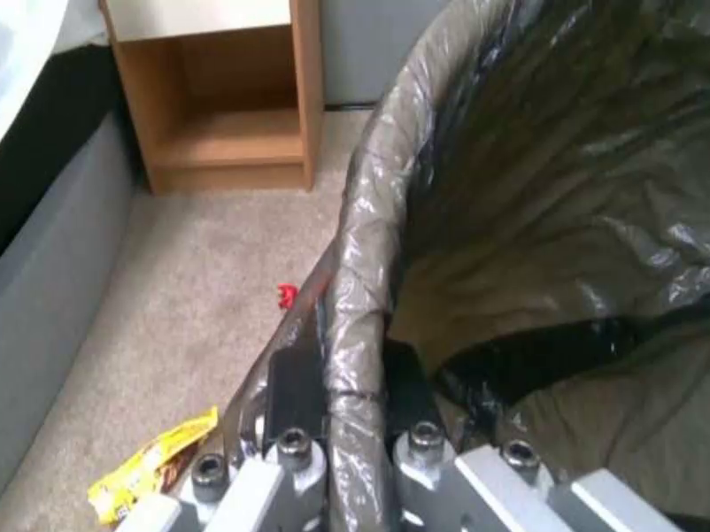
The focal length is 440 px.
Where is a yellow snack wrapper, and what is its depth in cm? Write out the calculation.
Pixel: (156, 466)
Opposite edges: (144, 446), (172, 482)
Apparent size = sqrt((172 - 144)^2 + (482 - 446)^2) = 46 px
Physical size: about 6.0 cm
Distance from the camera = focal length * physical size / apparent size = 440 * 6.0 / 46 = 57.4 cm
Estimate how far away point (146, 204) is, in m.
1.028
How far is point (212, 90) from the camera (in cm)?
118.6
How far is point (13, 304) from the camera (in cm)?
62.3
